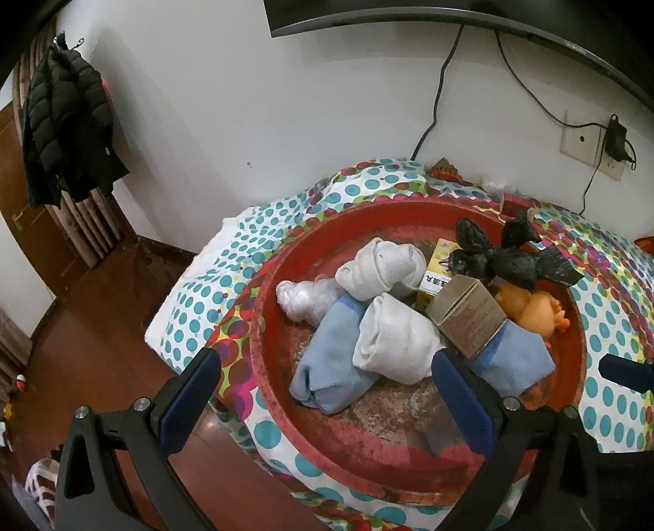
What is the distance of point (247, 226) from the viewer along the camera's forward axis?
64.8cm

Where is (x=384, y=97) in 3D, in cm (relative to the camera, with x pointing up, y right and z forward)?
(33.4, 10.8, 37.3)

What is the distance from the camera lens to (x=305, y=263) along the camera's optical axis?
284 millimetres

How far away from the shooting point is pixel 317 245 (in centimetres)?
29.4

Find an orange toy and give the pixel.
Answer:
(531, 310)

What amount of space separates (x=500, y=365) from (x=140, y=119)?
1255 millimetres

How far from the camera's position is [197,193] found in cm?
85.2

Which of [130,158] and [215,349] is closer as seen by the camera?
[215,349]

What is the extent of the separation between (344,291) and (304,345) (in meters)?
0.06

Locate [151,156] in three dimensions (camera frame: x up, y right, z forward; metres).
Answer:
(0.530, -0.764, 0.812)

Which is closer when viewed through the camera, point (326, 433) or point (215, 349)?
point (326, 433)

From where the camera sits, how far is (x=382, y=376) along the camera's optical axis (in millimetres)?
194

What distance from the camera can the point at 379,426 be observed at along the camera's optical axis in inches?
6.46

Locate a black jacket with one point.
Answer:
[61, 130]

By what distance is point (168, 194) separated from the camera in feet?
3.15

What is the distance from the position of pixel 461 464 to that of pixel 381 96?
1.757 feet

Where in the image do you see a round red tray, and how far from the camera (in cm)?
[285, 261], 25.7 cm

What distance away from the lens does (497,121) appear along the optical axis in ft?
0.98

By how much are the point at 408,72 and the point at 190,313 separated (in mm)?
589

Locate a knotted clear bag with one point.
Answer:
[302,294]

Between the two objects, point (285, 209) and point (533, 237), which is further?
point (285, 209)

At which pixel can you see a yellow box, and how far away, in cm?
(440, 273), 22.2 cm

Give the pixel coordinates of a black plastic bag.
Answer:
[510, 257]
